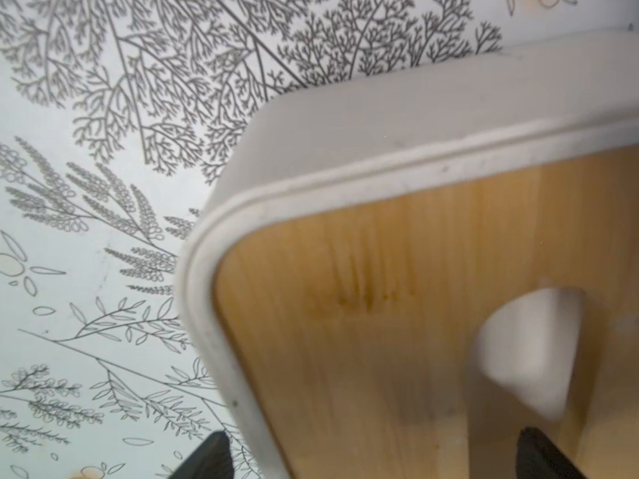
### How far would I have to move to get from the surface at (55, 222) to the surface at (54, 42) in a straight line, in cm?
Approx. 4.8cm.

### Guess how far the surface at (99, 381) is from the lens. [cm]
Approx. 15.5cm.

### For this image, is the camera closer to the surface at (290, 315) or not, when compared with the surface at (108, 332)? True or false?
True.

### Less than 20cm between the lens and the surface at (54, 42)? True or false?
True.

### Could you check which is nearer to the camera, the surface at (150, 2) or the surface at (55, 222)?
The surface at (150, 2).

